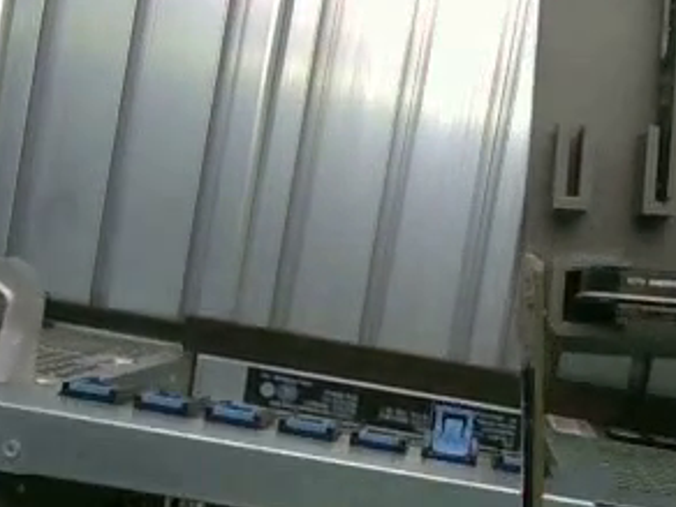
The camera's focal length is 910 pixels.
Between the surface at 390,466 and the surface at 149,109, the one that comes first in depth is the surface at 390,466.
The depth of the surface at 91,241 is 16.6 inches.
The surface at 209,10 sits 16.3 inches from the camera.
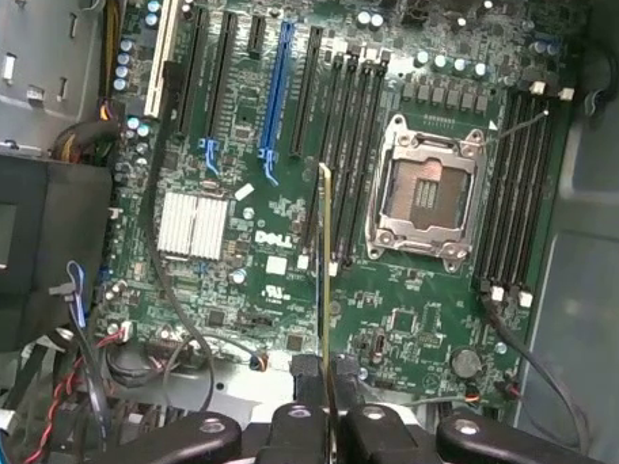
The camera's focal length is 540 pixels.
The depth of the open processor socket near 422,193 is 15.1 inches.
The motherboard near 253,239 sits 15.2 inches from the camera.
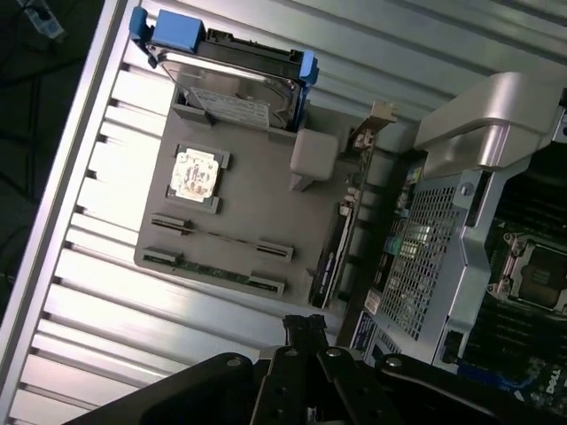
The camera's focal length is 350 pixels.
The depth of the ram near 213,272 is 13.9 inches.
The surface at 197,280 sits 14.1 inches from the camera.
